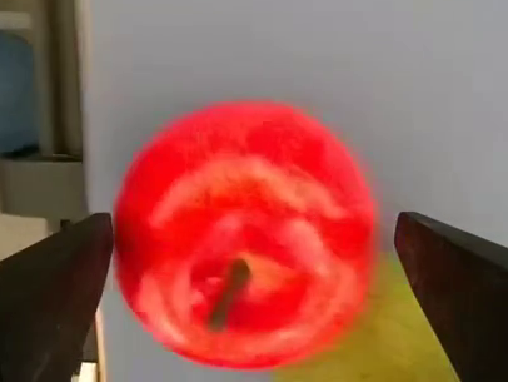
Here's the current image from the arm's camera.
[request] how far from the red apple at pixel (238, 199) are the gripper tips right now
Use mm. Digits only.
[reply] 16
